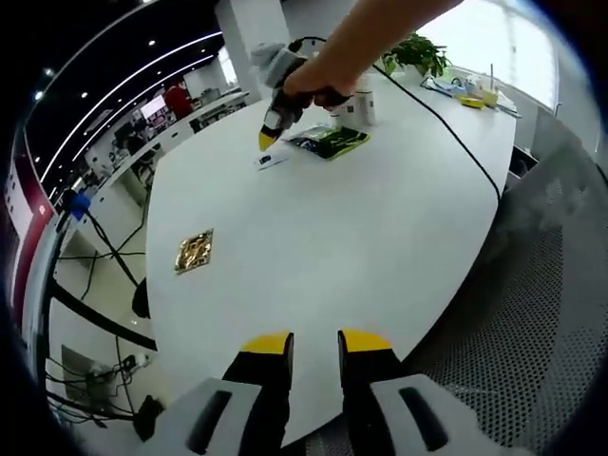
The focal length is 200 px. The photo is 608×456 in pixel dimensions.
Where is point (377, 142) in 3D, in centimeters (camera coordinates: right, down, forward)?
(12.3, -18.7, 33.7)

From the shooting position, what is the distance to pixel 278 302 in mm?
183

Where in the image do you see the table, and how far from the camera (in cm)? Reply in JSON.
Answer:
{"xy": [362, 237], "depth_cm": 21.0}

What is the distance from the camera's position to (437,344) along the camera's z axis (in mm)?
127

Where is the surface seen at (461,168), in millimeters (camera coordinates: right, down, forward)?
(247, -119, 252)

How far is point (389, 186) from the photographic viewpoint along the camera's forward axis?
9.93 inches

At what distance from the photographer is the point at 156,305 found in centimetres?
20.6

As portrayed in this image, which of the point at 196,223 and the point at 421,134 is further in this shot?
the point at 421,134

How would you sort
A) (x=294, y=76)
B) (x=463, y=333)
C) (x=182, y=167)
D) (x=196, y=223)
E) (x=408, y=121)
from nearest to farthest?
(x=463, y=333) < (x=294, y=76) < (x=196, y=223) < (x=408, y=121) < (x=182, y=167)

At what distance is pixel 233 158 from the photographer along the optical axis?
0.421 m

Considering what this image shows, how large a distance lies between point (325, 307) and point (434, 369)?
11.3cm

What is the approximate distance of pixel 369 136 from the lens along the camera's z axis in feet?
1.145

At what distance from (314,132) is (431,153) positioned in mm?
251

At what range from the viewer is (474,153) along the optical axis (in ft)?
0.904

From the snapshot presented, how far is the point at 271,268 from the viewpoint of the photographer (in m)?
0.209

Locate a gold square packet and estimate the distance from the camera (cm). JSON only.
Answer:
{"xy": [194, 252], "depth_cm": 25.0}

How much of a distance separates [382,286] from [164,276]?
289mm

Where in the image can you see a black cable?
(456, 138)

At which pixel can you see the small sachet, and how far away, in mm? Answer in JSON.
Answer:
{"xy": [272, 160], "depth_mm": 362}

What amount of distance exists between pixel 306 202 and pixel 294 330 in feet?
0.529

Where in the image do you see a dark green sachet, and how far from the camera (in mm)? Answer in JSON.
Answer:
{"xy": [330, 141], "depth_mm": 359}

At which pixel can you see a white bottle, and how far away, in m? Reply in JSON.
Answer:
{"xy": [364, 106], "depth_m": 0.356}

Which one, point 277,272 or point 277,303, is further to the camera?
point 277,272
